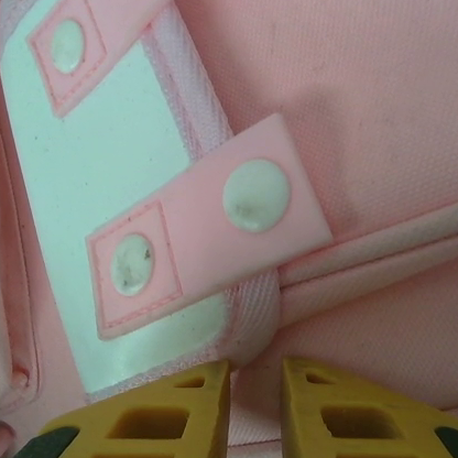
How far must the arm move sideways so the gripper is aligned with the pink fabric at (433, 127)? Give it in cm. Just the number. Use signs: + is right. 3.0
